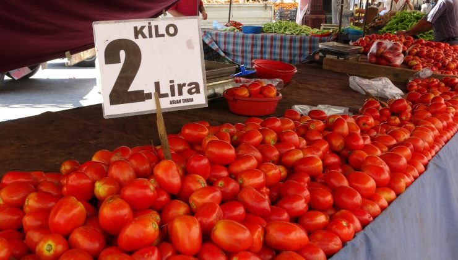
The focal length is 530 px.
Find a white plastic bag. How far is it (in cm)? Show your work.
Location: (322, 108)
Opposite edges: (291, 108), (349, 112)
Apparent size = √((349 − 291)² + (112 − 108)²) = 58 px
Actual size ≈ 26.2 cm
Depth = focal length × actual size / apparent size = 530 × 26.2 / 58 = 239.4 cm
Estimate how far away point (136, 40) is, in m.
1.644
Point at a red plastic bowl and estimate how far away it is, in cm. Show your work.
Location: (252, 104)
Opposite edges: (227, 104), (276, 106)
Apparent size = √((276 − 227)² + (106 − 104)²) = 49 px
Actual size ≈ 21.1 cm
Depth = focal length × actual size / apparent size = 530 × 21.1 / 49 = 228.2 cm
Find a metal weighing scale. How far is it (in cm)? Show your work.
Location: (336, 52)
Opposite edges: (309, 55), (362, 51)
Apparent size = √((362 − 309)² + (55 − 51)²) = 53 px
Actual size ≈ 34.7 cm
Depth = focal length × actual size / apparent size = 530 × 34.7 / 53 = 347.0 cm
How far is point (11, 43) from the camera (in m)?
2.291
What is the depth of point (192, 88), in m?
1.693
